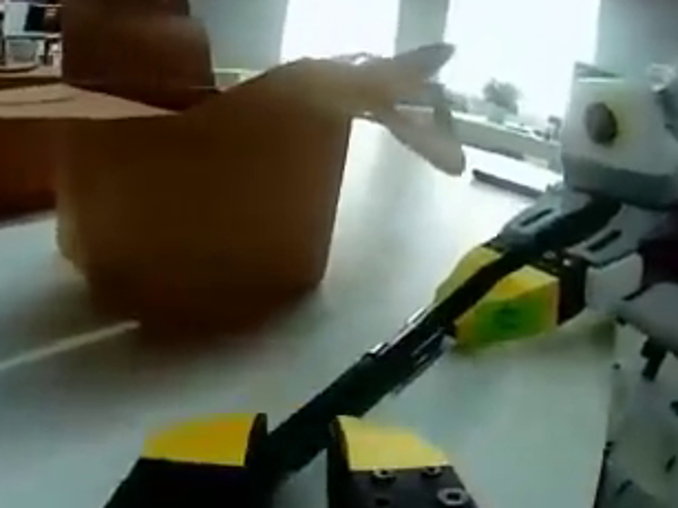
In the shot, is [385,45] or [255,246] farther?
[385,45]

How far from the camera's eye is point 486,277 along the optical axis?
0.688 feet

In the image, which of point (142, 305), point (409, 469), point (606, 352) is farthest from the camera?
point (606, 352)

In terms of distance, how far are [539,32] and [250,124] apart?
15.757 feet

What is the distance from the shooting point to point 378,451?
9.2 cm

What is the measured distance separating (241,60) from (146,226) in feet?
17.795

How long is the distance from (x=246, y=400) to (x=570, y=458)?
0.112 meters

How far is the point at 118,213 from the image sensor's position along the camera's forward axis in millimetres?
158

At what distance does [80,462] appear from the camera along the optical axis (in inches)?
3.92

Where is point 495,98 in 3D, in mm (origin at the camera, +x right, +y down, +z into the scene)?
(1154, -1083, 3096)

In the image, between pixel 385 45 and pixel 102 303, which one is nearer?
pixel 102 303

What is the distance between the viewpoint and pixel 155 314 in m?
0.173

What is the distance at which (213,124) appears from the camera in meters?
0.144

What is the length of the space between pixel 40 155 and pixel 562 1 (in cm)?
491.2

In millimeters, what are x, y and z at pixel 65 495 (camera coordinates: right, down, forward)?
(-64, 62, 88)

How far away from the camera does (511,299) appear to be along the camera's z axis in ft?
0.598

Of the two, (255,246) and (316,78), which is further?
(255,246)

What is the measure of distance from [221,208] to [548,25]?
15.861 feet

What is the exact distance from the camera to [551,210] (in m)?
0.245

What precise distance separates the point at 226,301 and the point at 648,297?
0.201 m

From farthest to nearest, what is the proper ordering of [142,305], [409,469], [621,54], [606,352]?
[621,54] > [606,352] > [142,305] > [409,469]

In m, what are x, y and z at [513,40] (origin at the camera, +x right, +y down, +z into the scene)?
(1.802, -2.052, 4.080)

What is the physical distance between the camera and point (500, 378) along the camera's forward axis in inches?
7.05
